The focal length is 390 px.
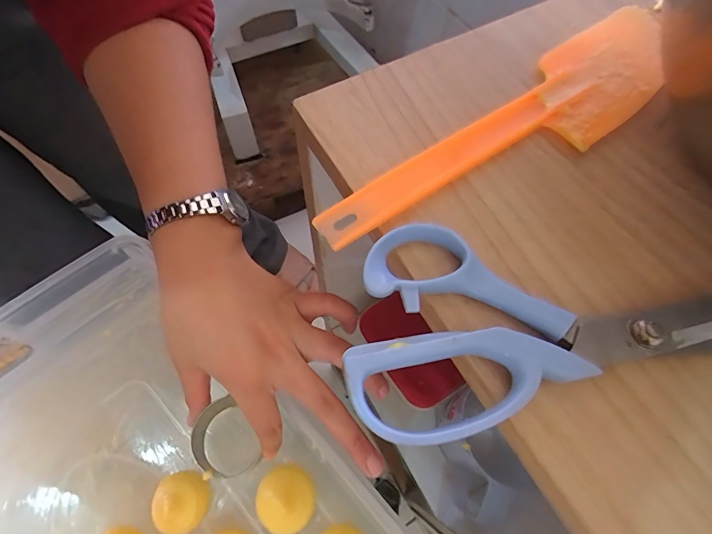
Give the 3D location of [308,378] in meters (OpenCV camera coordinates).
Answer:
(-0.027, 0.063, 0.220)

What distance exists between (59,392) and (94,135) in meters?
0.33

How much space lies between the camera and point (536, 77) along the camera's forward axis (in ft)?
0.71

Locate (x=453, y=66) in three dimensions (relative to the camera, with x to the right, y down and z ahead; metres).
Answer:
(0.056, -0.116, 0.224)

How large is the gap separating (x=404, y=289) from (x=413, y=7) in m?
0.94

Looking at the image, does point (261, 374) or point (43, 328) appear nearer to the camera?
point (261, 374)

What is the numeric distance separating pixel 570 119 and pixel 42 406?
408 mm

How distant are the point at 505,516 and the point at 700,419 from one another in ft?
0.79

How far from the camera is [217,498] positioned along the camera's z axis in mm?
275

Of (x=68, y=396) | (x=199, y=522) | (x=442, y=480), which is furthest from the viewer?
(x=442, y=480)

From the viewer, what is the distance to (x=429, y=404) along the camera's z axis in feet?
1.38

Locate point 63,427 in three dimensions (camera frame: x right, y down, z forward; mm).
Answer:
(-221, 121, 290)

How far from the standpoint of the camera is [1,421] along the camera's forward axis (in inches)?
11.41

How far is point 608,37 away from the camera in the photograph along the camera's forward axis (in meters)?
0.22

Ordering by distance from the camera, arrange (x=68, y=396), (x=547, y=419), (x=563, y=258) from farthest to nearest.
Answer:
(x=68, y=396) → (x=563, y=258) → (x=547, y=419)

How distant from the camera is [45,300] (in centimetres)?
27.7

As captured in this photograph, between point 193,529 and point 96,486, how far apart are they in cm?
7.7

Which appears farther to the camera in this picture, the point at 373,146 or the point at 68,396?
the point at 68,396

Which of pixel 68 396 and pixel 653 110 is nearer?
pixel 653 110

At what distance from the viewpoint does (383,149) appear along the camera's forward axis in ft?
0.65

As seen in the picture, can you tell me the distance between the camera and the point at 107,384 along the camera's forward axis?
0.30 m

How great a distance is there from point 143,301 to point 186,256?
15.1 centimetres

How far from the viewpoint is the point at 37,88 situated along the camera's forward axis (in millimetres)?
396
